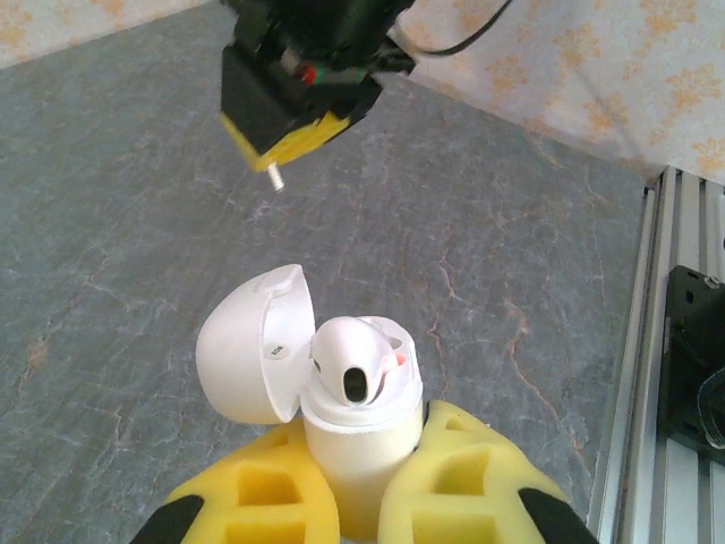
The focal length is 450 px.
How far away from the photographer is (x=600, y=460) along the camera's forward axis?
0.305 metres

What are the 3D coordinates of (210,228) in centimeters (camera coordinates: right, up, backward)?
(-12.9, 3.9, -39.0)

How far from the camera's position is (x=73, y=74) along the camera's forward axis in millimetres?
517

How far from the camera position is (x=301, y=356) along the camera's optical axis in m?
0.088

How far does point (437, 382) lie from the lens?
326 mm

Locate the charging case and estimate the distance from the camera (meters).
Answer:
(363, 436), 0.066 meters

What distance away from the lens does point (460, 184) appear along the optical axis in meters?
0.491

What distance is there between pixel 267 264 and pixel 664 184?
515 millimetres

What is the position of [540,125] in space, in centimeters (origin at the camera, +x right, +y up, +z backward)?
(26.5, 21.3, -63.9)

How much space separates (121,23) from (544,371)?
69.0 cm

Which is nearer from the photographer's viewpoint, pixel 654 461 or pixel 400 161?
pixel 654 461

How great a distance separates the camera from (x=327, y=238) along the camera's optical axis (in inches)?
15.90

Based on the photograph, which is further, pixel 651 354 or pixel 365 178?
pixel 365 178

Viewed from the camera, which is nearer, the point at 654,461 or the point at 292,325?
the point at 292,325

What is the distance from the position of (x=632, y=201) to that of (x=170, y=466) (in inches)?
21.44

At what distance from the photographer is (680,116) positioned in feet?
1.806

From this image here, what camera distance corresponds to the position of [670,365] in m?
0.363

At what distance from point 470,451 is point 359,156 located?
45.2 cm
